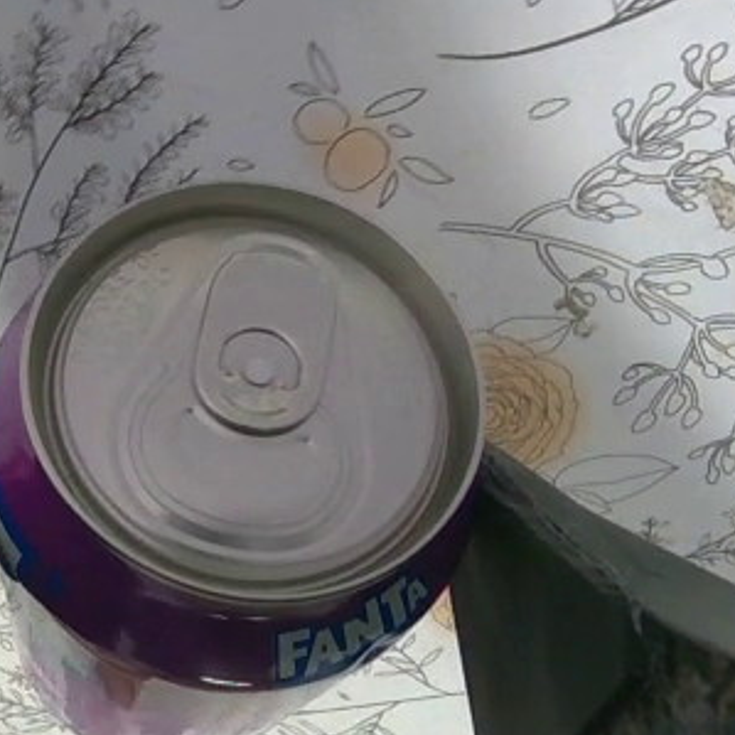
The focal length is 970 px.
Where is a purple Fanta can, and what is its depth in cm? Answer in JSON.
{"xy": [237, 406], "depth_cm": 10.7}
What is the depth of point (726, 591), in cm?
9.0
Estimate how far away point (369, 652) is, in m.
0.11
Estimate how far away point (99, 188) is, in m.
0.19
